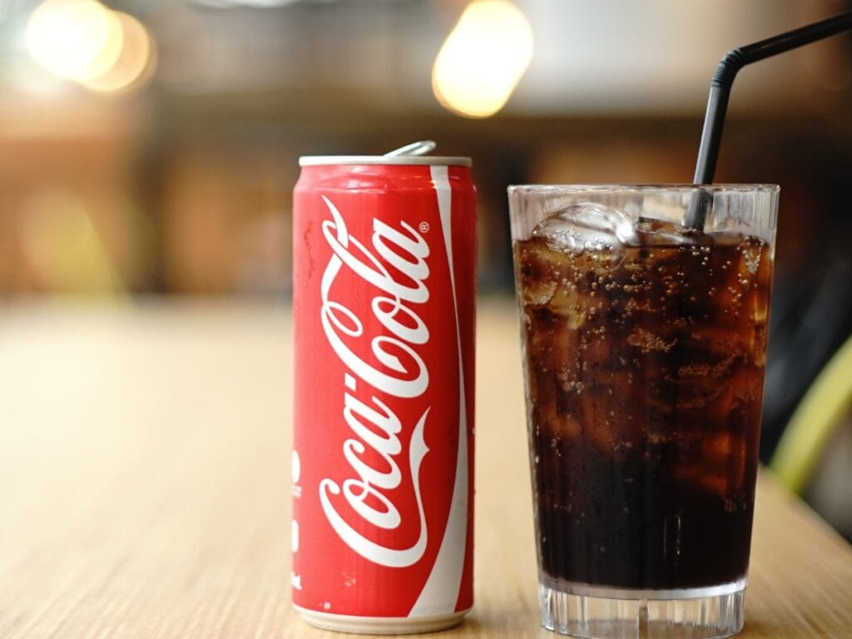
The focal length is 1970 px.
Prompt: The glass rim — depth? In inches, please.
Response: 23.3 inches.

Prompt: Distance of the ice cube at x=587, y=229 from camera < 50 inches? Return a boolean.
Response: True

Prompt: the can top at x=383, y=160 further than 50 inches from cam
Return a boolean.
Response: False

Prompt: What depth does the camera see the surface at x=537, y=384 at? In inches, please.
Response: 24.4 inches.

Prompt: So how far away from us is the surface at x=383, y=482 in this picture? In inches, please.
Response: 24.2 inches.

